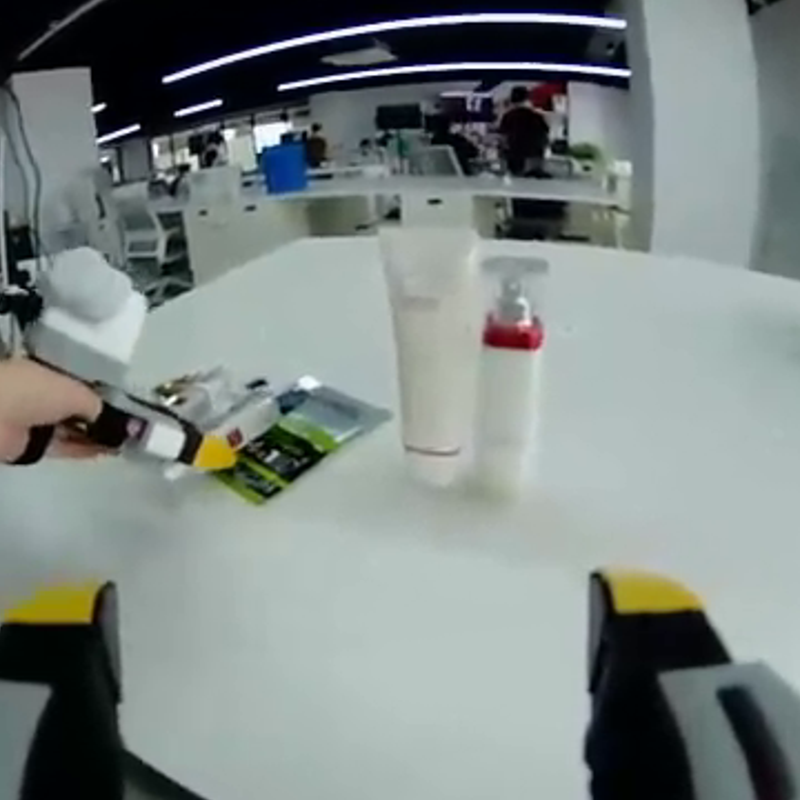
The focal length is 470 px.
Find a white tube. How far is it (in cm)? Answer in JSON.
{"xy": [432, 265], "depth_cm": 26.6}
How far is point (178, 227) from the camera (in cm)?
324.3
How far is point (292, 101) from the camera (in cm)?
532.7
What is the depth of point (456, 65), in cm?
480.3
